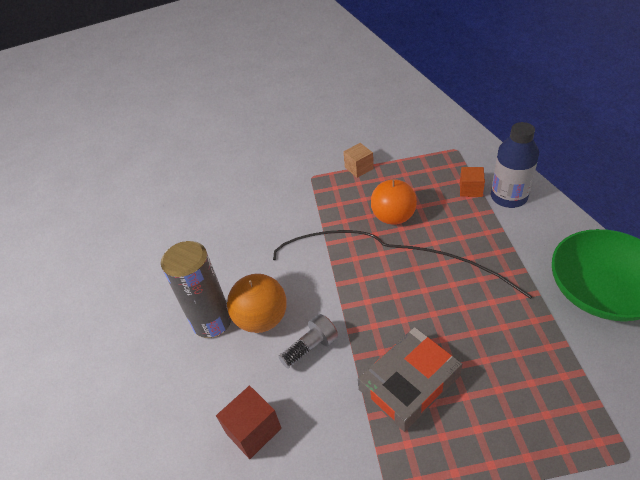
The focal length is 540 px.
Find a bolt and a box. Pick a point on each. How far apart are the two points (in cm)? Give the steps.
Bolt: at (310, 340), depth ≈ 64.0 cm
Box: at (409, 378), depth ≈ 59.2 cm
Offset across the image ≈ 11.5 cm
Depth offset = 64.0 - 59.2 = 4.8 cm
Distance = sqrt(offset across the image^2 + depth offset^2) = sqrt(11.5^2 + 4.8^2) = 12.5 cm
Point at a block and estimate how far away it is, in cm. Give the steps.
Location: (249, 421)
Edges: (231, 401), (267, 441)
Span in pixels = sqrt((267 - 231)^2 + (441 - 401)^2) = 54 px
Real span ≈ 5.9 cm
Distance = focal length * real span / span in pixels = 540 * 5.9 / 54 = 59.0 cm
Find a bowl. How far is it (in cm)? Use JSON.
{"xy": [600, 273], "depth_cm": 68.9}
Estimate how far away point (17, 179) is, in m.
0.962
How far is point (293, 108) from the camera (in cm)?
102.3
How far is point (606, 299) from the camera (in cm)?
66.2
